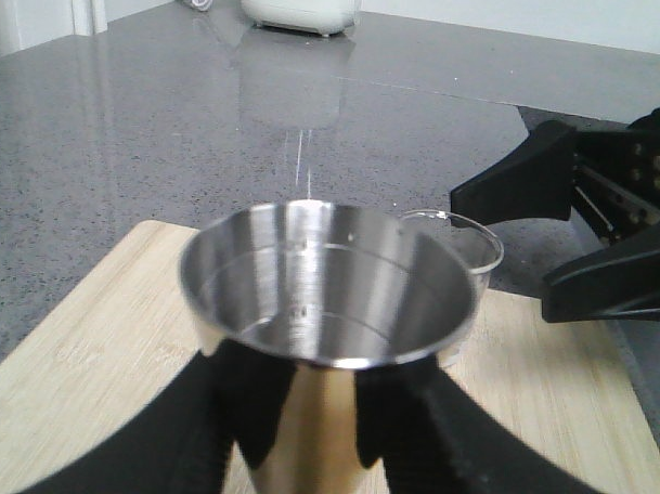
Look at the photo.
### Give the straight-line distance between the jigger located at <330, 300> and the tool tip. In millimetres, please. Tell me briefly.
The separation between the fingertips and the jigger located at <330, 300> measures 16 mm.

